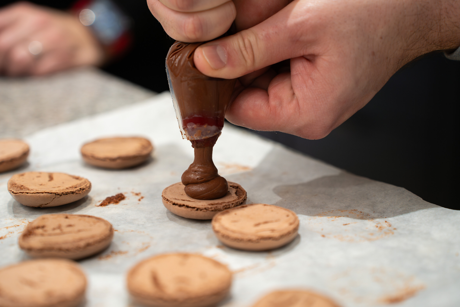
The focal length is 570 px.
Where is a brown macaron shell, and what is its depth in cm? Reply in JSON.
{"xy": [66, 236], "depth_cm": 24.7}
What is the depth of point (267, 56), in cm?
27.4
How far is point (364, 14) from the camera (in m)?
0.270
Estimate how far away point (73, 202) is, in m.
0.301
